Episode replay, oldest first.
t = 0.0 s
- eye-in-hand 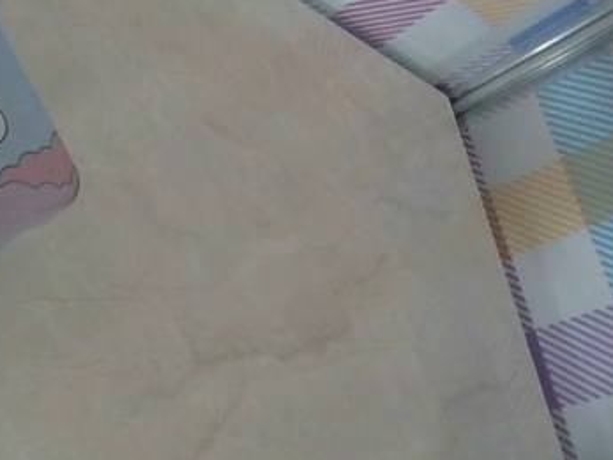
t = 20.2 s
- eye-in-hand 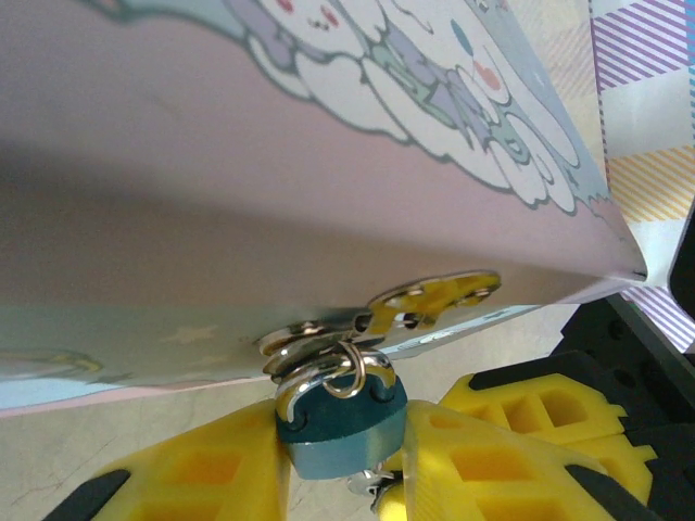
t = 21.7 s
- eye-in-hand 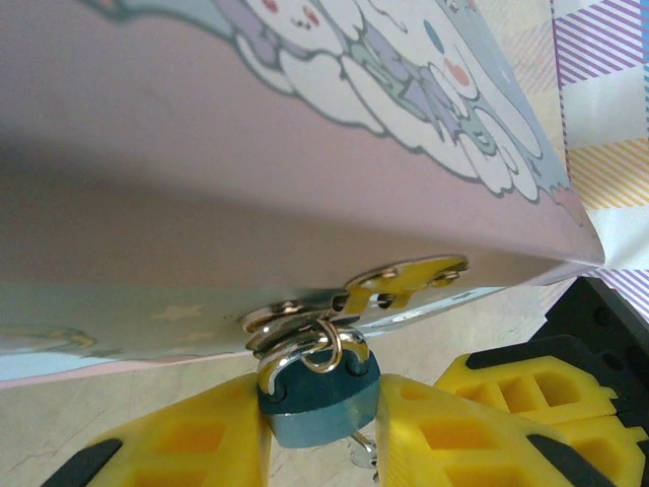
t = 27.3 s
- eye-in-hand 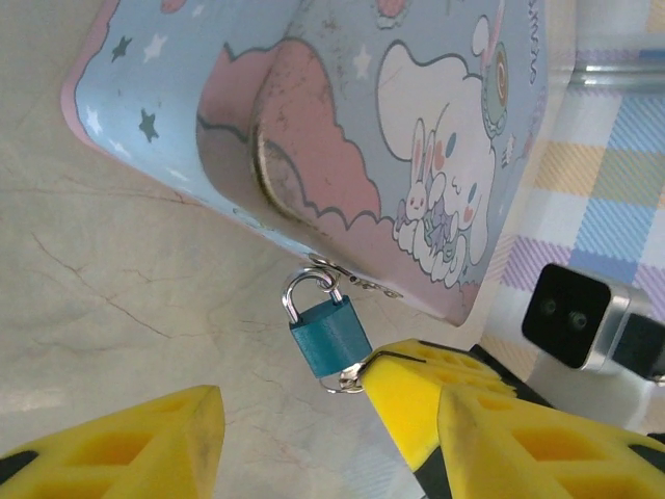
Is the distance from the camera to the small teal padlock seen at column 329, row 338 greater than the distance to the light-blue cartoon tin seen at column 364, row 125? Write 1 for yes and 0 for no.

1

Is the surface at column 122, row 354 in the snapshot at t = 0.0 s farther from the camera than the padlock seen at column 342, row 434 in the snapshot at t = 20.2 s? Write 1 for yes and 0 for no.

1

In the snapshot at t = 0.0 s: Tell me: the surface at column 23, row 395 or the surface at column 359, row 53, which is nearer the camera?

the surface at column 23, row 395

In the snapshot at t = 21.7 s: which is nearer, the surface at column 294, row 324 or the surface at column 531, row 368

the surface at column 294, row 324

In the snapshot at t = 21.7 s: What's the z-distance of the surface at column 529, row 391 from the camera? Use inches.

about 4.7 in

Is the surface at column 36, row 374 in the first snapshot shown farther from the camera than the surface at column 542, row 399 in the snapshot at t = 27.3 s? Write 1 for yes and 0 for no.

1

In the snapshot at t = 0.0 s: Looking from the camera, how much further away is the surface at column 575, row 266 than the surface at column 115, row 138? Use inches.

about 16.1 in

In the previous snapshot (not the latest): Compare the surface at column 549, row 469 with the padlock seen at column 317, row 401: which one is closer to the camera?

the surface at column 549, row 469

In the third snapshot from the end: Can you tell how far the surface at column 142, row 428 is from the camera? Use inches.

about 5.2 in

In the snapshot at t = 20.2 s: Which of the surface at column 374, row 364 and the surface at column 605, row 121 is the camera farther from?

the surface at column 605, row 121

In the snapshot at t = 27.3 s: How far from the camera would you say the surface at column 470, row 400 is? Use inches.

about 3.1 in

